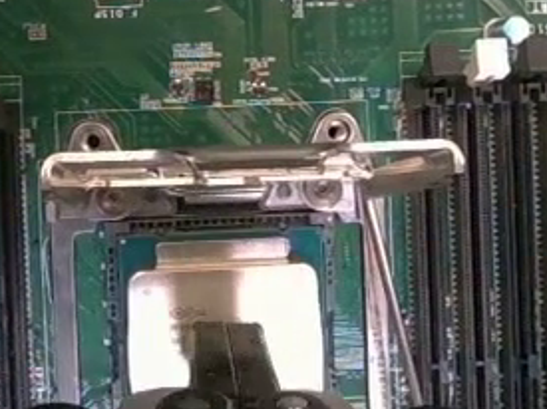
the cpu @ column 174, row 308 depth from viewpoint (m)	0.176
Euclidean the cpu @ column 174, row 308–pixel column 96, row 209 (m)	0.028
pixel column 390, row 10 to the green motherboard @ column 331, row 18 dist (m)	0.014
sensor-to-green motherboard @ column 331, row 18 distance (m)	0.181
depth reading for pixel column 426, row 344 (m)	0.191
